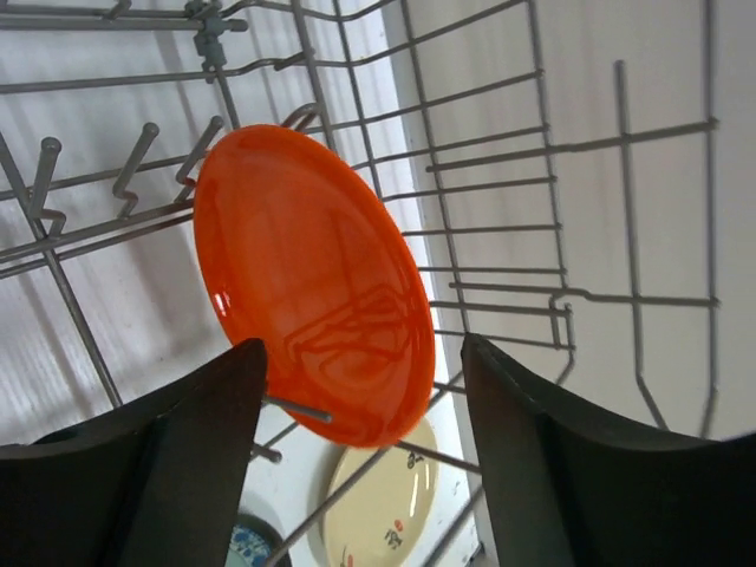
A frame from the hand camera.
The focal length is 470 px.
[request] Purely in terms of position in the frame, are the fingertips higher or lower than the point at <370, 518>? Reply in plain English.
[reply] In the frame, the fingertips appear higher than the point at <370, 518>.
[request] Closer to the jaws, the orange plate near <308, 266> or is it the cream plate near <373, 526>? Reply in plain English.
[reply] If you compare the orange plate near <308, 266> and the cream plate near <373, 526>, the one nearest the gripper jaws is the orange plate.
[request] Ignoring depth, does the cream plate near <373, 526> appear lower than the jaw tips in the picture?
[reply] Yes.
